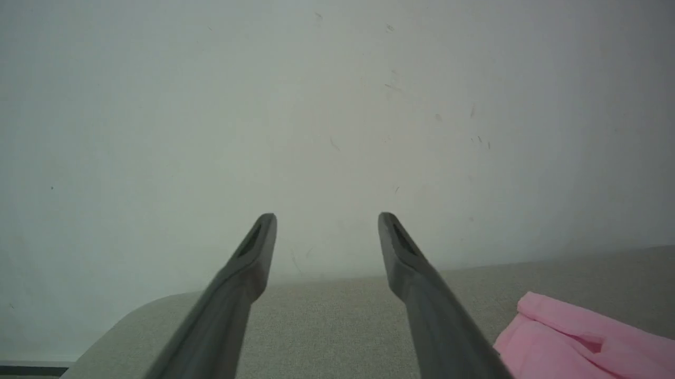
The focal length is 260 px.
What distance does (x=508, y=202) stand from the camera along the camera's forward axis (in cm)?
50.8

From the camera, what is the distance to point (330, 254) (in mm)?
559

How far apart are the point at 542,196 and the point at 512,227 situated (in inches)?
3.29

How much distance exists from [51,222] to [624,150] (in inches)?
47.50

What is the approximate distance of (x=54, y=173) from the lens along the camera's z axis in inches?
20.49

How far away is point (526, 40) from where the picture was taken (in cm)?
42.1

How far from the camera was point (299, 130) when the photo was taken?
478 mm

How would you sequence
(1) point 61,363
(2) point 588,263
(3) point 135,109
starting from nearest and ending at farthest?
(2) point 588,263 < (3) point 135,109 < (1) point 61,363

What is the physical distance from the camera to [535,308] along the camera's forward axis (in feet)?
0.974

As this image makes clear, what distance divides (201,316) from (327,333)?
313 mm

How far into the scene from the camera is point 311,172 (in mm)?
502

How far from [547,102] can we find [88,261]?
101.6 cm

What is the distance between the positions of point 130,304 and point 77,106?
46.8 centimetres

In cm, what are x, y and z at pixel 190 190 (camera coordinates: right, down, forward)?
(-29.4, 1.6, 52.3)

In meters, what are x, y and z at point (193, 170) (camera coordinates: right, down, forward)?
(-0.280, -0.025, 0.509)

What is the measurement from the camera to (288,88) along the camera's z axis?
457 mm

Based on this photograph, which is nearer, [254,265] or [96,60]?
[254,265]

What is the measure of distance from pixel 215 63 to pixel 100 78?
22.9 cm

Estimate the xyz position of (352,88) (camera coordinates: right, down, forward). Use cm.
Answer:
(2.8, -16.5, 45.3)

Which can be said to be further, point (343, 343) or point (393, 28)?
point (393, 28)

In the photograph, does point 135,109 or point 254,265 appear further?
point 135,109

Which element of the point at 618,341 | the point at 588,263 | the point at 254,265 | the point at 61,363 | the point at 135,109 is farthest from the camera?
the point at 61,363

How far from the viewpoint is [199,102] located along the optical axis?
47.0cm
